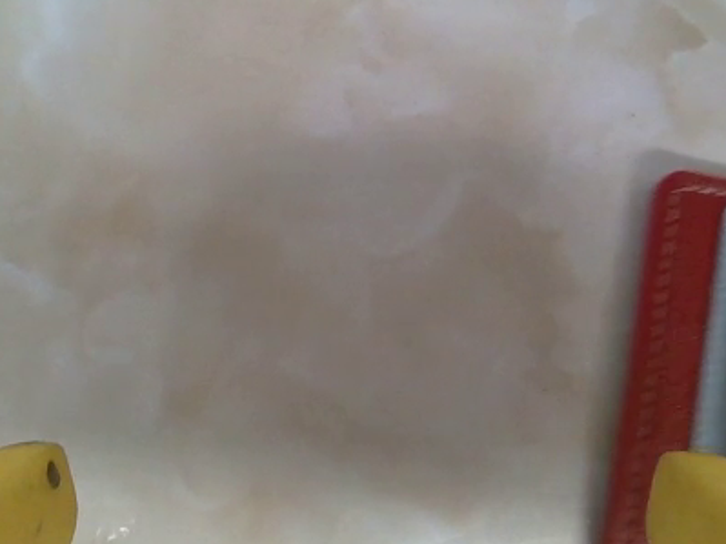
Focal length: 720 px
Question: How far is the card holder near 663,382 from me, looking through this camera? A rough figure will do. Reply in plain English.
Answer: Roughly 5 in from the viewpoint.

Question: The spot at 13,501 is how far from the camera? A rough figure will do. Reply in plain English.
Answer: Approximately 3 in.

Question: If I'm looking through this camera, how far away is the spot at 577,404? A rough figure will do. Reply in plain English.
Answer: That's 5 in.

Question: Please tell me the depth of the spot at 506,201 as seen from the camera. A rough figure will do. Reply in plain English.
Answer: 5 in, roughly.

Question: What's the camera depth reading for the spot at 617,479? A rough figure will do. Reply in plain English.
Answer: Roughly 5 in.

Question: what depth is the spot at 157,13 at
A rough figure will do. Reply in plain English.
Answer: About 5 in.

Question: Quick one: depth of the spot at 173,144? A rough figure will do. Reply in plain English.
Answer: It's 5 in away.

Question: Depth estimate for the spot at 262,20, please. A rough figure will do. Reply in plain English.
Answer: It's about 5 in away.

